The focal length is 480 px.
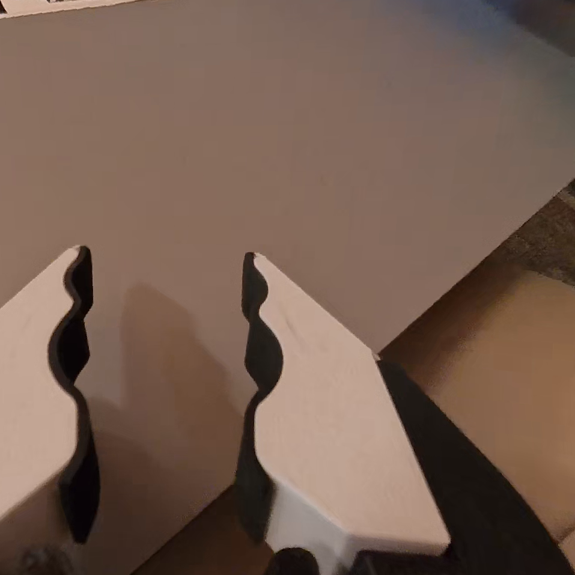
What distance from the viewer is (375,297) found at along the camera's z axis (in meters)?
0.204

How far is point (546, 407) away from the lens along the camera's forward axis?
235mm

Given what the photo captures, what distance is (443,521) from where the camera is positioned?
0.232 feet

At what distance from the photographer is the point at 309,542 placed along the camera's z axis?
6.9 centimetres

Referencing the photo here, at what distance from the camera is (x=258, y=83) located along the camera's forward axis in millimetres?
258

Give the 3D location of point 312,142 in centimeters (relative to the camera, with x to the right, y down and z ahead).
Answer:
(0.9, -7.0, 24.4)

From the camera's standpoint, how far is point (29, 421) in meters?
0.071

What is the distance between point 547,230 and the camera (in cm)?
147.5

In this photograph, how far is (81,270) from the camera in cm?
11.5

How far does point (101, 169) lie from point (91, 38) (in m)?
0.093

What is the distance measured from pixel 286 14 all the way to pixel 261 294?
9.69 inches

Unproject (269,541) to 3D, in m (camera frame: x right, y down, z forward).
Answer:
(-0.004, 0.040, 0.077)

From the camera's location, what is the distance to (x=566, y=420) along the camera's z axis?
23.6cm

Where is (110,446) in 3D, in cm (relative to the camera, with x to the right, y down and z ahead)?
(-5.4, 4.8, 13.6)
